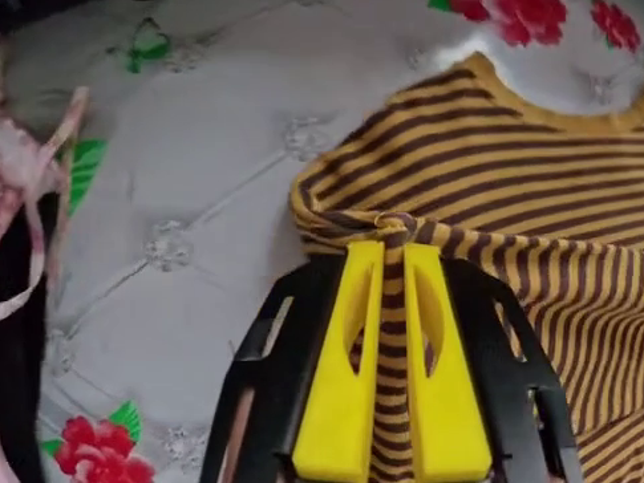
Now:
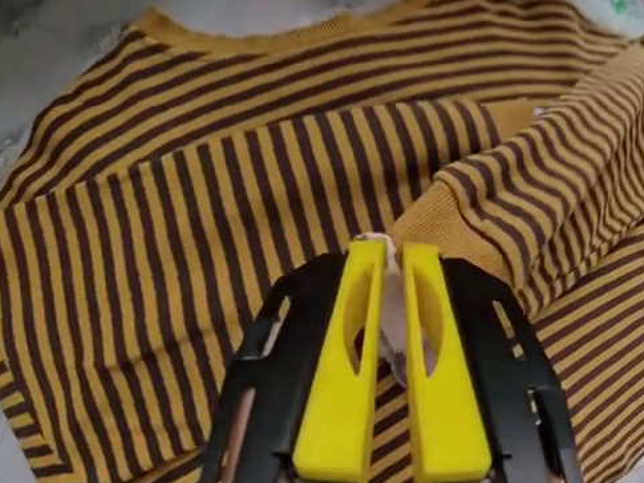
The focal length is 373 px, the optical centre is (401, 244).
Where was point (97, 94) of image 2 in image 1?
[430, 114]
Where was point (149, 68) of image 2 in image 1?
[477, 108]
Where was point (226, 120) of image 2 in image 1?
[529, 176]
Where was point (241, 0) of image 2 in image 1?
[532, 70]
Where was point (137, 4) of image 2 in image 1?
[449, 36]
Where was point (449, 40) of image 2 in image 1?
out of view
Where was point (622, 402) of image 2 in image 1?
out of view
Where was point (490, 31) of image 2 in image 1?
out of view
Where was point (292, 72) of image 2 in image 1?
[577, 153]
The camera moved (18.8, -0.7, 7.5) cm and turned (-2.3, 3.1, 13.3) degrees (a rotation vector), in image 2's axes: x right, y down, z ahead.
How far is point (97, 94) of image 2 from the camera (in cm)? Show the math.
Match in image 1: (430, 114)
Lens distortion: too large to triangulate
Depth ≈ 19.3 cm
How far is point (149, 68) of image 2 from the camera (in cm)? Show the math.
Match in image 1: (477, 108)
Lens distortion: too large to triangulate
Depth ≈ 20.5 cm
